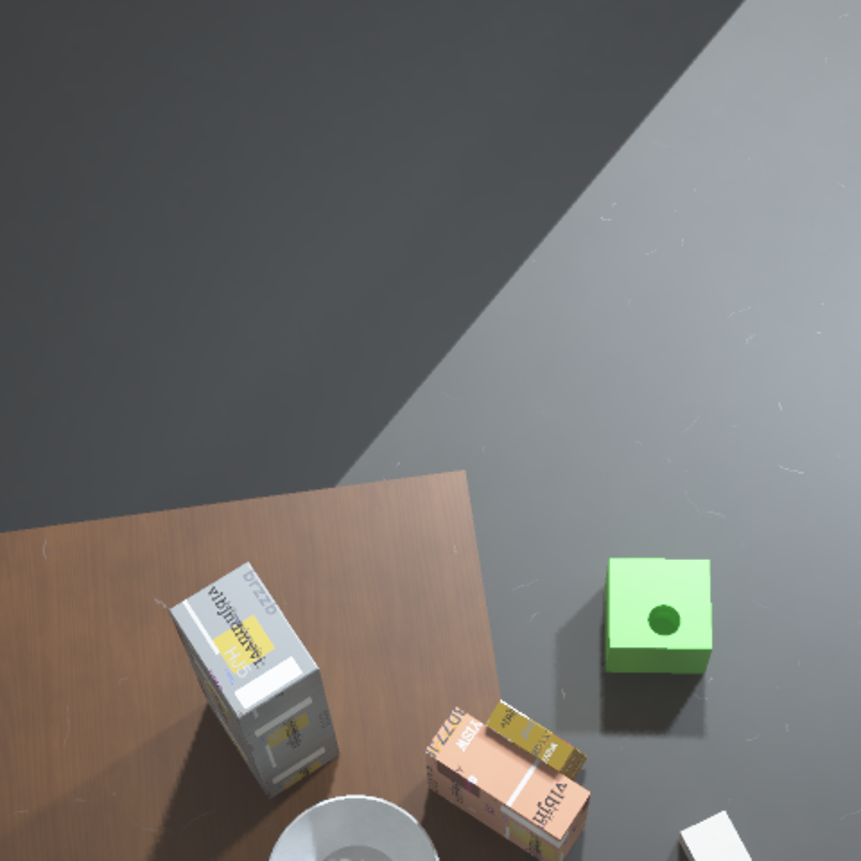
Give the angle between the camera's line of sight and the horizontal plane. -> 65 deg
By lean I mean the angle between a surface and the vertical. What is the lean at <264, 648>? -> 90 deg
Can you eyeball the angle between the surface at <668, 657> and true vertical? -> 1 deg
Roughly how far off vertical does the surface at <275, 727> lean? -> 0 deg
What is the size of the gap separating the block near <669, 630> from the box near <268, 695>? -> 16.9 cm
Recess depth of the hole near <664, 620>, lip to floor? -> 2.4 cm
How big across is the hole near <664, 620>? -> 2.0 cm
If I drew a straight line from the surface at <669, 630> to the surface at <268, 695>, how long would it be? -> 28.2 cm
